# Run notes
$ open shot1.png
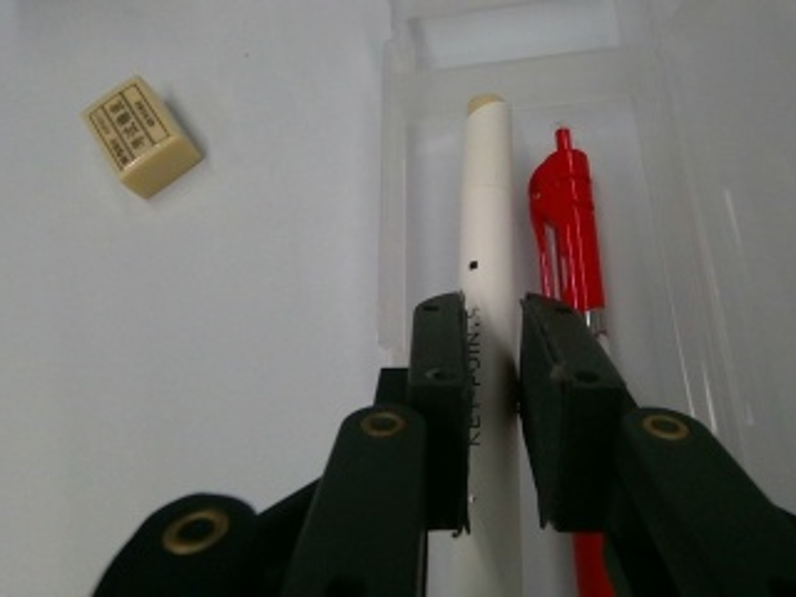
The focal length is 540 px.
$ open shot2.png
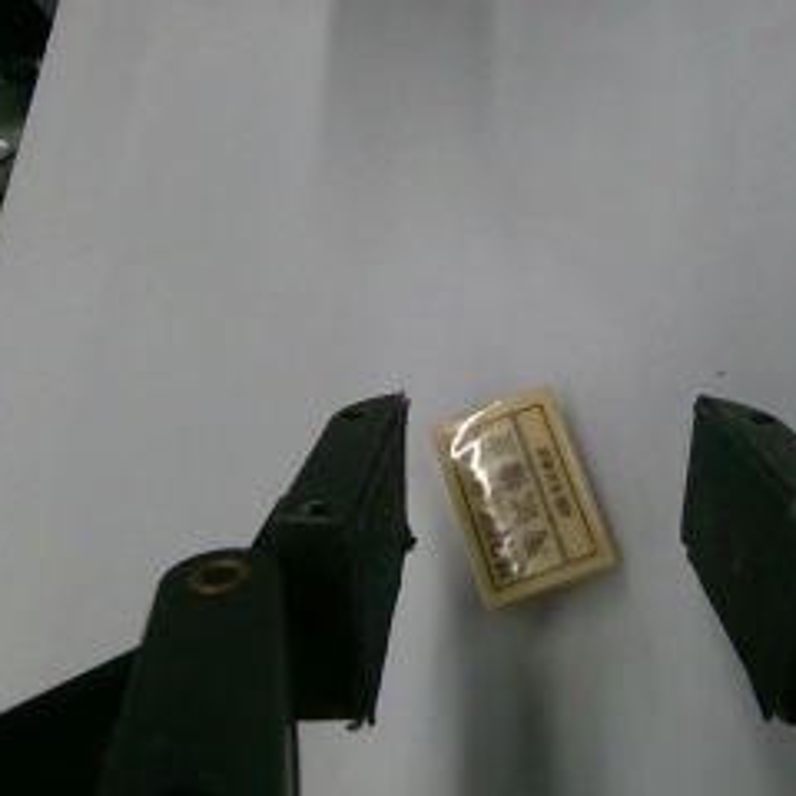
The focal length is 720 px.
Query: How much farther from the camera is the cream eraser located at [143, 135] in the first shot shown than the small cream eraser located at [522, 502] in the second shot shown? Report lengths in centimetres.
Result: 4.3
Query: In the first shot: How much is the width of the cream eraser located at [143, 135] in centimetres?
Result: 2.2
